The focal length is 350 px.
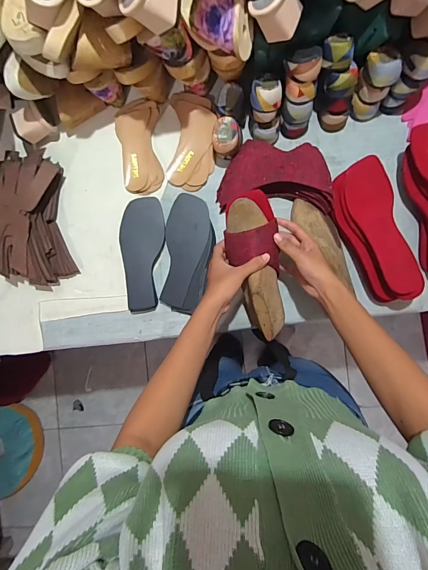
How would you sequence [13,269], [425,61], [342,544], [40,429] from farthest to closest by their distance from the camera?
[40,429] → [13,269] → [425,61] → [342,544]

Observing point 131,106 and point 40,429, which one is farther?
point 40,429

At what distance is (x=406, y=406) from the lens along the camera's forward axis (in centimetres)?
39.9

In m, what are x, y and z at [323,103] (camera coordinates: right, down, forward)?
(0.202, -0.334, 0.636)

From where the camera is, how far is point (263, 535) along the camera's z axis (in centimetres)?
21.7

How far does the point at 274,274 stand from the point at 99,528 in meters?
0.417

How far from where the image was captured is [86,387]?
4.682ft

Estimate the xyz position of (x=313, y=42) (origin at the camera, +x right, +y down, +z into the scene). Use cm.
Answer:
(16.2, -39.4, 56.0)

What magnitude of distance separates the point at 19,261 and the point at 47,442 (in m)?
1.104

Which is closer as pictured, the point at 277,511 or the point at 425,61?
the point at 277,511

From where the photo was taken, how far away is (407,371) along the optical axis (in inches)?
16.11

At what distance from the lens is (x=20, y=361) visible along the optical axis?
136.5cm

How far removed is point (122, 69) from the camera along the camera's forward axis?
1.877 feet

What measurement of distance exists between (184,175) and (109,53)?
0.227 m

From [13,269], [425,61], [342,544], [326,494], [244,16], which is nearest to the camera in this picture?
[342,544]

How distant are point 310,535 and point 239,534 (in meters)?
0.044

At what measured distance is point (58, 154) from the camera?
693mm

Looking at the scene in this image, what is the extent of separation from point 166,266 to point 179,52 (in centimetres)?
36.0

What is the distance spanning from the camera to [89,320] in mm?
683

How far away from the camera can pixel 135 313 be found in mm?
663

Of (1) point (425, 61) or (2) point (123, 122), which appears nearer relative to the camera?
(1) point (425, 61)

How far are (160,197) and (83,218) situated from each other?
16.2cm

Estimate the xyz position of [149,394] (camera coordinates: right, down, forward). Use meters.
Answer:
(-0.080, 0.136, 0.428)
